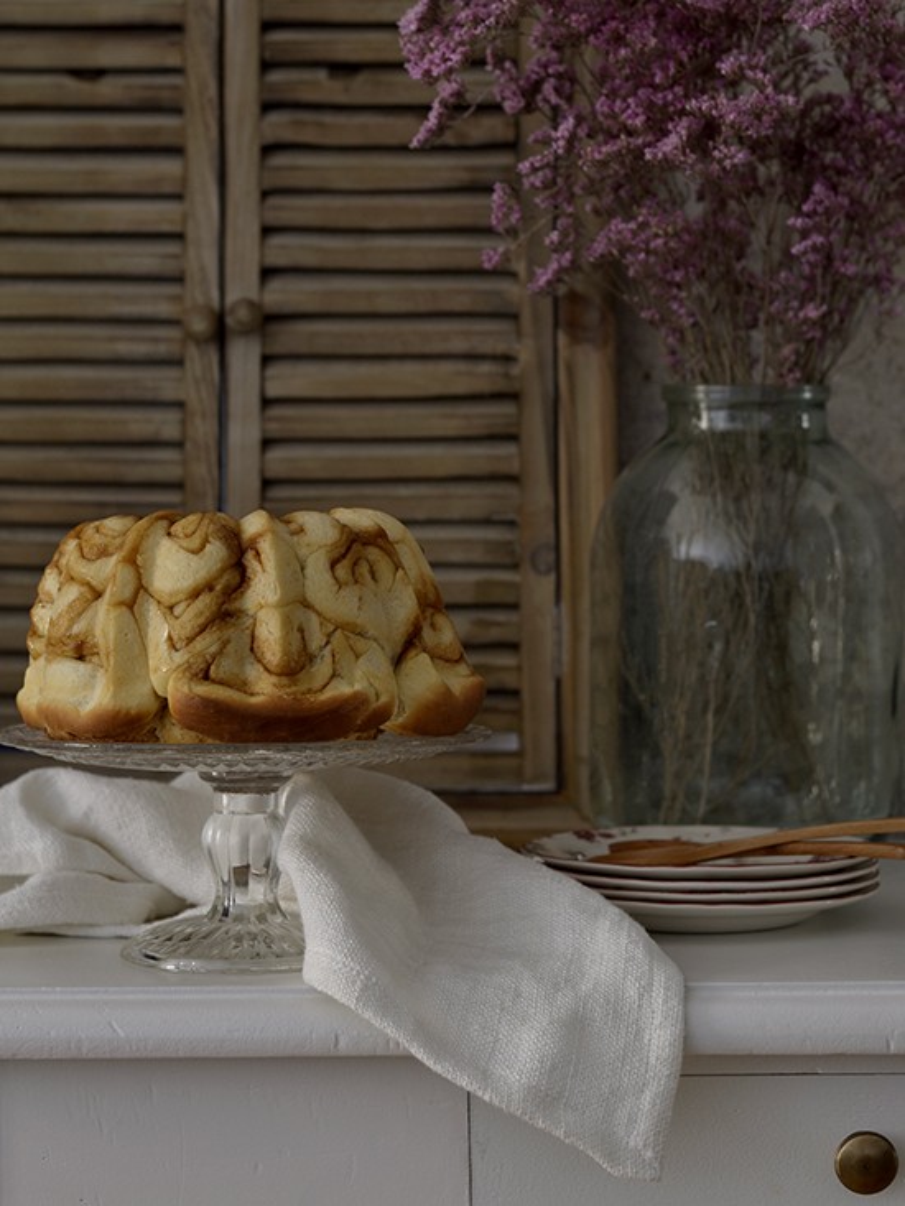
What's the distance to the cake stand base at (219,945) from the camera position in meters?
1.43

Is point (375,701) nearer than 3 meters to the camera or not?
yes

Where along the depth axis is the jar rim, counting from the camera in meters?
1.75

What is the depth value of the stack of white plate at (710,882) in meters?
1.48

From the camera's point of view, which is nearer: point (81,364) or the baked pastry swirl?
baked pastry swirl

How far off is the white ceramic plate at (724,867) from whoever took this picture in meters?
1.49

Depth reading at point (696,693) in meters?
1.77

